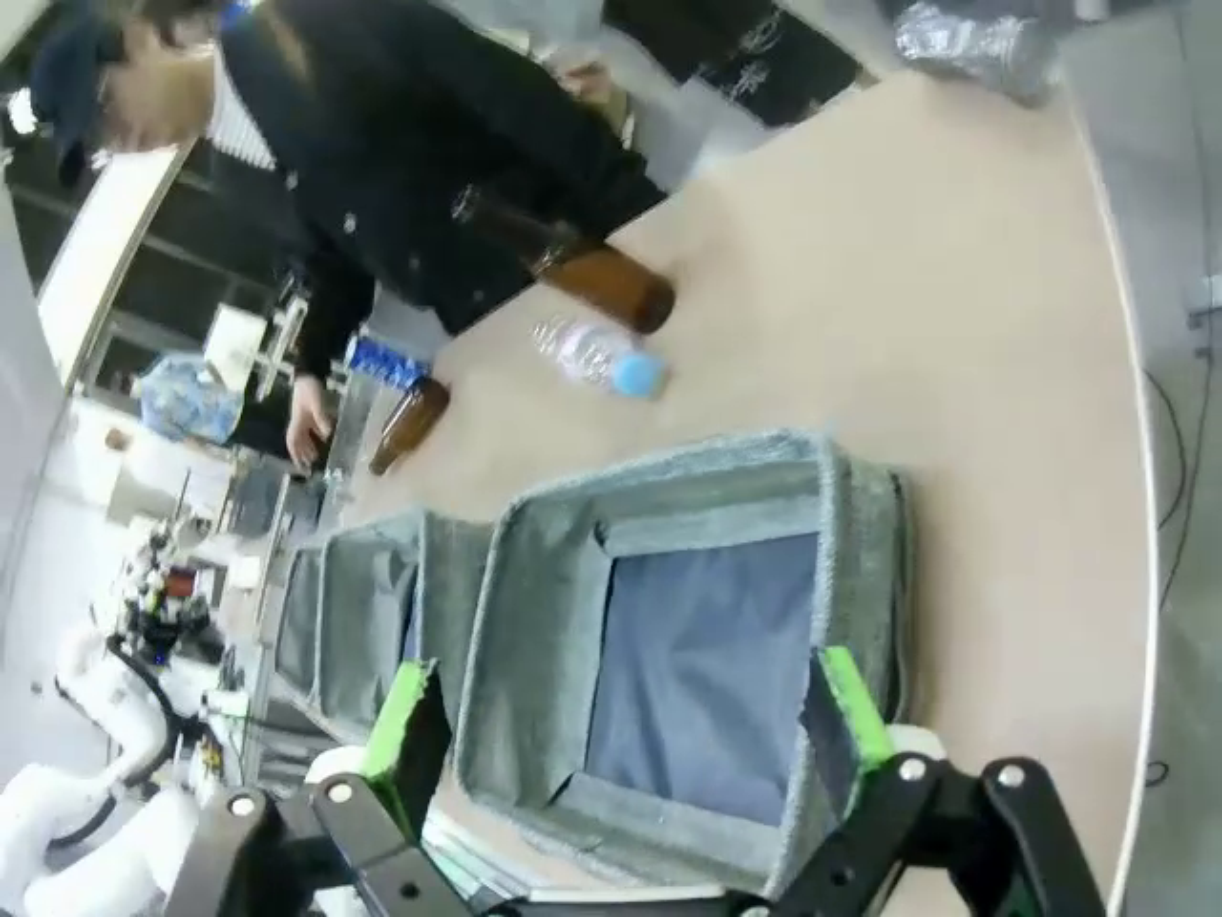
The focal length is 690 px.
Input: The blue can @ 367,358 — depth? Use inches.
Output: 37.8 in
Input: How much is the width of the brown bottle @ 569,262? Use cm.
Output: 4.7 cm
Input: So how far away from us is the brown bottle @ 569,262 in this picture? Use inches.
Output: 20.3 in
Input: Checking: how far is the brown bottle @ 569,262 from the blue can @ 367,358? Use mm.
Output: 552 mm
